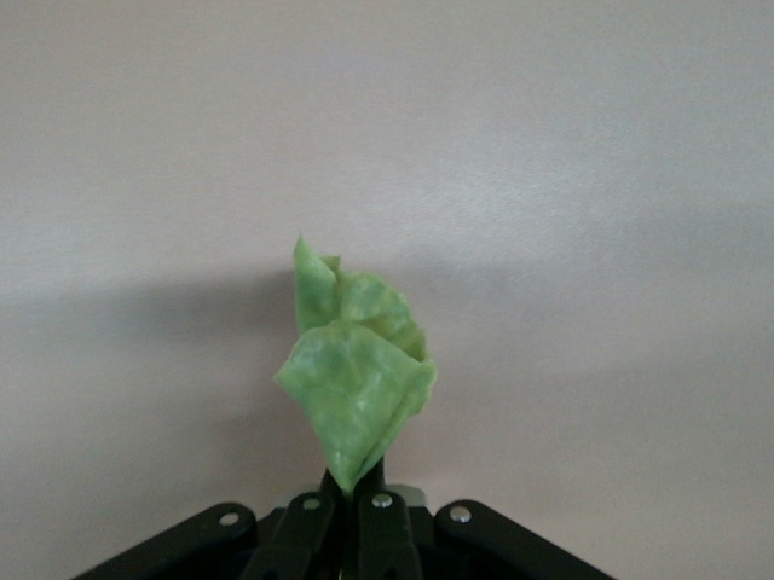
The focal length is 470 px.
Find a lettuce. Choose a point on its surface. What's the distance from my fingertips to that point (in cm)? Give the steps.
Where the fingertips would meet: pixel (358, 462), depth: about 16.4 cm
Lettuce: pixel (360, 373), depth: about 14.0 cm
Ahead = object depth - fingertip depth = 14.0 - 16.4 = -2.4 cm
Right of the fingertips: about 0.2 cm
Down from the fingertips: about -3.5 cm
Straight-line distance = sqrt(ahead^2 + right^2 + down^2) = sqrt((-2.4)^2 + 0.2^2 + (-3.5)^2) = 4.2 cm
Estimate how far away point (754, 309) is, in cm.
22.1
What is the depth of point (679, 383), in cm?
22.4
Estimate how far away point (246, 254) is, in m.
0.213
